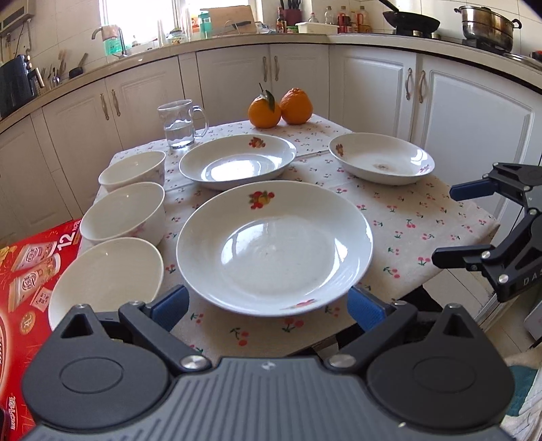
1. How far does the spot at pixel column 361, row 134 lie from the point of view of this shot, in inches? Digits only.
16.9
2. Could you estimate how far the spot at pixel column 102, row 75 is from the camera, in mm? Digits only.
806
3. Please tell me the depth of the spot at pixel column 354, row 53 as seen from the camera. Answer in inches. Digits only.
40.0
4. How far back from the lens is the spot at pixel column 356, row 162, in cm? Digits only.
40.6
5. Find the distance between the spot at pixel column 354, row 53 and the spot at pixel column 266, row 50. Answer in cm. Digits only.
45.8
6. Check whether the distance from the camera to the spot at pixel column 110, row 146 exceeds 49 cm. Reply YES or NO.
YES
